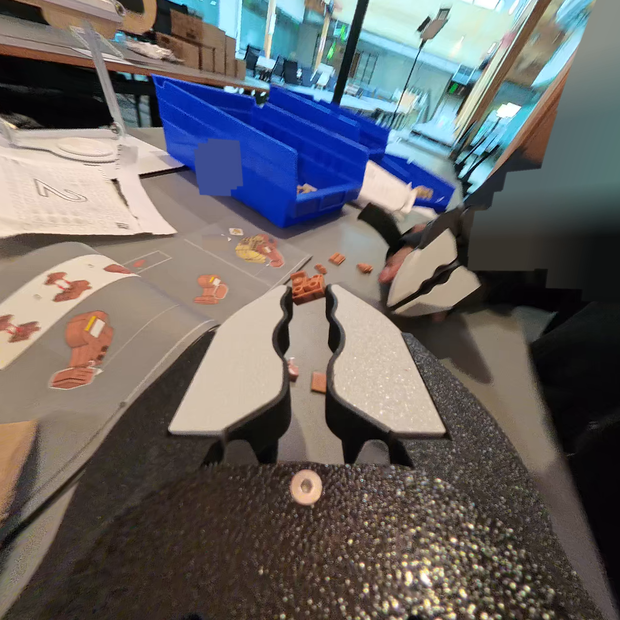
Query: Guess how far the surface at column 136, row 280 is from the lens. Give it in millimeters. Just the number.
Result: 188
Query: Does the surface at column 159, row 345 sit beyond the 60 millimetres mark from the camera? (yes/no)
Result: yes
Query: From where this photo was taken, how far away is the surface at column 31, row 509? Give it in millimeters. Just the number.
Result: 116
Query: Give me the range from the camera to the surface at column 86, row 194. Give it in millimeters. Just the number.
Result: 296
